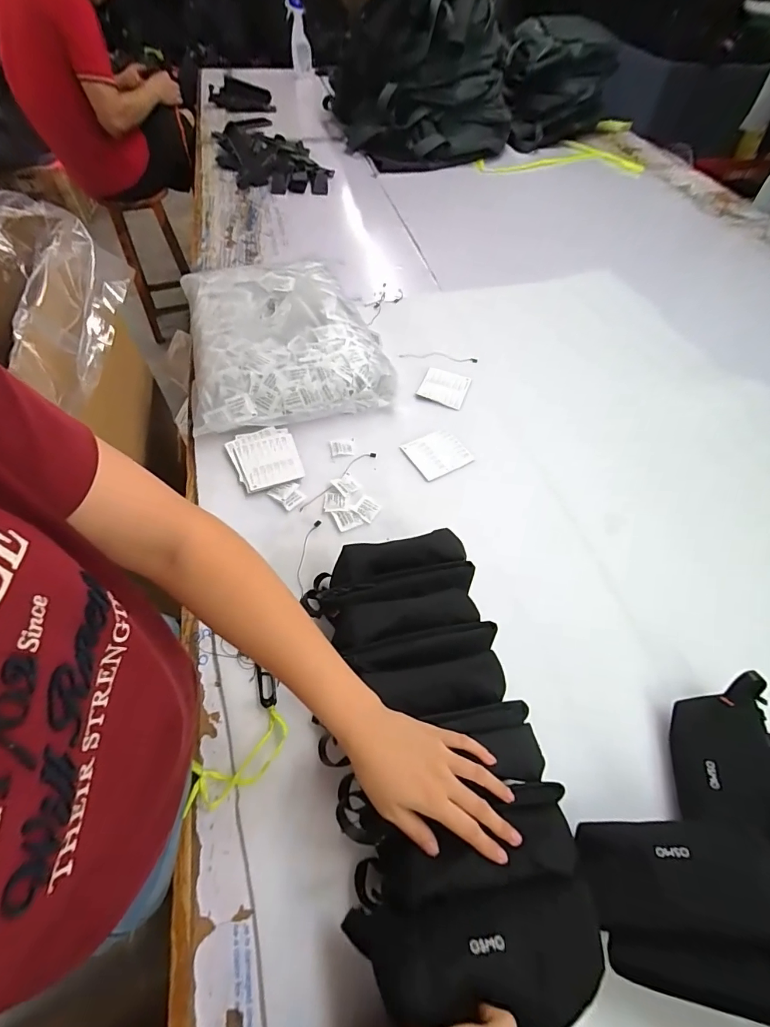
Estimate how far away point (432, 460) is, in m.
0.731
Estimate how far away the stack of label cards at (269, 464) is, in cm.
69.4
